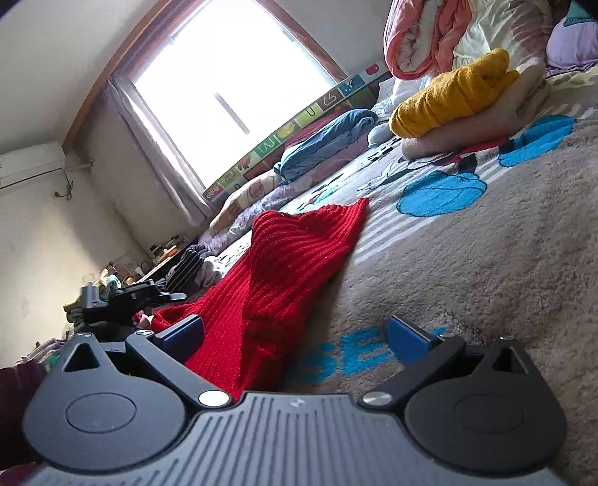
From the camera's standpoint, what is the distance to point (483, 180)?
0.630 feet

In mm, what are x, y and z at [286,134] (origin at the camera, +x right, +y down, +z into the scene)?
(-57, -773, 1733)

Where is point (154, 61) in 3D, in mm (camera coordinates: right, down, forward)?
(-1219, -1652, 1767)

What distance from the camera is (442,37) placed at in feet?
1.795

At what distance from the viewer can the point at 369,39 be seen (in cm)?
140.0

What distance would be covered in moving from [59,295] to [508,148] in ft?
7.859

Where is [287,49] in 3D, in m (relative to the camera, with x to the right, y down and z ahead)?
(-0.056, -1.454, 1.622)

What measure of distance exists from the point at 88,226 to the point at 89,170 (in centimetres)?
68.8

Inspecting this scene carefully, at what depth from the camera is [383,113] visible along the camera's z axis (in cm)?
119.3

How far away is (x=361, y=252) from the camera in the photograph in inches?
9.95

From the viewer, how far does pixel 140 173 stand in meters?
2.029

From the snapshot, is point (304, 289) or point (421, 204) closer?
point (304, 289)

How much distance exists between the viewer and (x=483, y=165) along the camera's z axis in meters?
0.217

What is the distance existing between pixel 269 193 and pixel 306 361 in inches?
55.03

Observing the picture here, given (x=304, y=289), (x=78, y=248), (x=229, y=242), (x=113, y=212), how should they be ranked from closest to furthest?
(x=304, y=289)
(x=229, y=242)
(x=78, y=248)
(x=113, y=212)

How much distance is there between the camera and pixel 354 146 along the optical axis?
123.7 cm

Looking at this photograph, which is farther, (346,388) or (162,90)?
(162,90)

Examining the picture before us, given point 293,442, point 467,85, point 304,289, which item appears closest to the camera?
point 293,442

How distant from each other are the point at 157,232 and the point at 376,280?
2456mm

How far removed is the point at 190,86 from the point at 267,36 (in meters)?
0.731

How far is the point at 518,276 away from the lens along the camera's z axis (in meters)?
0.097

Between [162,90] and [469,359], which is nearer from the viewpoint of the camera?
[469,359]

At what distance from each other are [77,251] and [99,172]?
86.4 centimetres
